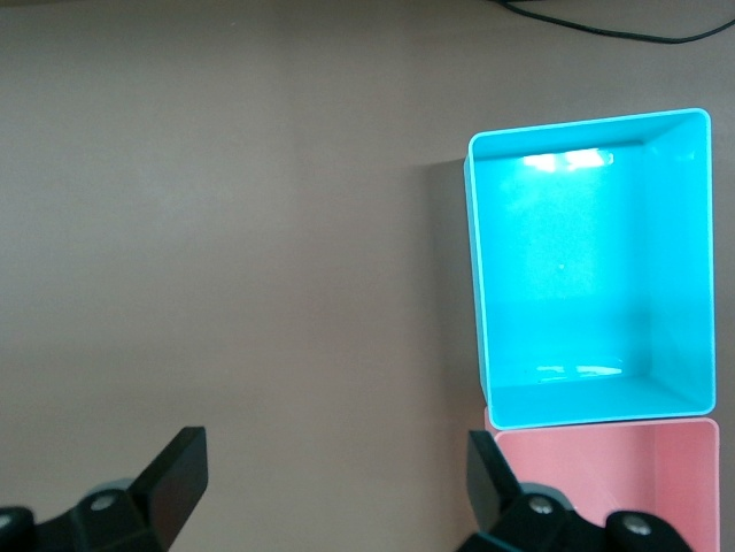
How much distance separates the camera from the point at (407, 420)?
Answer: Approximately 0.587 metres
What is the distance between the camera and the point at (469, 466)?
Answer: Approximately 0.146 metres
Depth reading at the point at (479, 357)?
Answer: Approximately 0.566 metres
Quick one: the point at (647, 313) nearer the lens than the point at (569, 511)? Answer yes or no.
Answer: No
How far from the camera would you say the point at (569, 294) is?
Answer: Approximately 0.556 metres
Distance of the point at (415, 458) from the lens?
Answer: Approximately 0.593 metres
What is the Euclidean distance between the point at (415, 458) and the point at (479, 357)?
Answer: Approximately 0.163 metres
